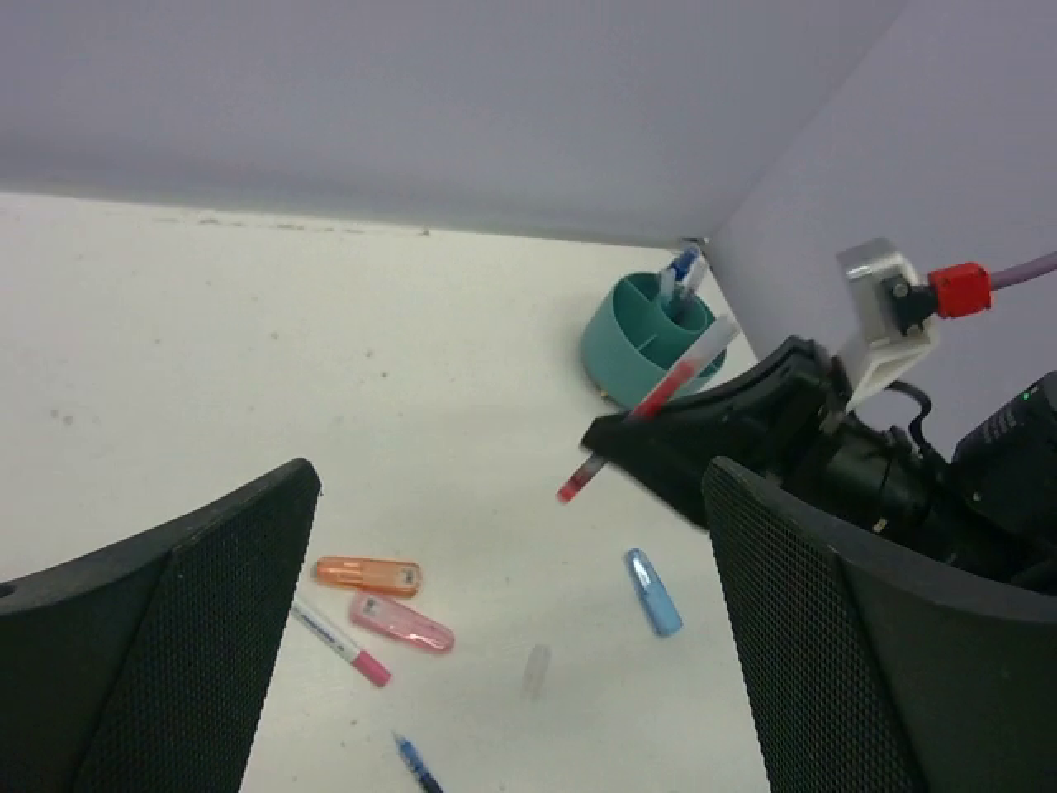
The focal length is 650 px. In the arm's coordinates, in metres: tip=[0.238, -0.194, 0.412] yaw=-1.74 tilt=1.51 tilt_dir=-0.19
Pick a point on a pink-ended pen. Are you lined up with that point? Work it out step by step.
Pink-ended pen: pixel (717, 339)
Where the gripper would land if lowered straight down: (293, 765)
Error right in the image ≈ 0.142 m
Error up in the image ≈ 0.163 m
Image right, in the arm's axes = (cos(yaw), sin(yaw)) = (cos(-1.74), sin(-1.74)) = (-0.168, -0.986)
Image up, in the arm's axes = (-sin(yaw), cos(yaw)) = (0.986, -0.168)
Move = error right × image right + error up × image up = 0.142 × (-0.168, -0.986) + 0.163 × (0.986, -0.168) = (0.137, -0.167) m
New position = tip + move = (0.238, -0.194) + (0.137, -0.167) = (0.375, -0.361) m
Length of the move = √(0.137² + (-0.167)²) = 0.216 m
Lined up (within 0.02 m)? 0.216 ≥ 0.02, so no
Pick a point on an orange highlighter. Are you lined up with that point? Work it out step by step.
Orange highlighter: pixel (387, 577)
Where the gripper would land if lowered straight down: (293, 765)
Error right in the image ≈ 0.042 m
Error up in the image ≈ 0.136 m
Image right, in the arm's axes = (cos(yaw), sin(yaw)) = (cos(-1.74), sin(-1.74)) = (-0.168, -0.986)
Image up, in the arm's axes = (-sin(yaw), cos(yaw)) = (0.986, -0.168)
Move = error right × image right + error up × image up = 0.042 × (-0.168, -0.986) + 0.136 × (0.986, -0.168) = (0.127, -0.064) m
New position = tip + move = (0.238, -0.194) + (0.127, -0.064) = (0.365, -0.258) m
Length of the move = √(0.127² + (-0.064)²) = 0.142 m
Lined up (within 0.02 m)? 0.142 ≥ 0.02, so no
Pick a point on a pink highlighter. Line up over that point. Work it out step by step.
Pink highlighter: pixel (375, 612)
Where the gripper would land if lowered straight down: (293, 765)
Error right in the image ≈ 0.038 m
Error up in the image ≈ 0.107 m
Image right, in the arm's axes = (cos(yaw), sin(yaw)) = (cos(-1.74), sin(-1.74)) = (-0.168, -0.986)
Image up, in the arm's axes = (-sin(yaw), cos(yaw)) = (0.986, -0.168)
Move = error right × image right + error up × image up = 0.038 × (-0.168, -0.986) + 0.107 × (0.986, -0.168) = (0.099, -0.055) m
New position = tip + move = (0.238, -0.194) + (0.099, -0.055) = (0.337, -0.249) m
Length of the move = √(0.099² + (-0.055)²) = 0.113 m
Lined up before the move (within 0.02 m)? 0.113 ≥ 0.02, so no
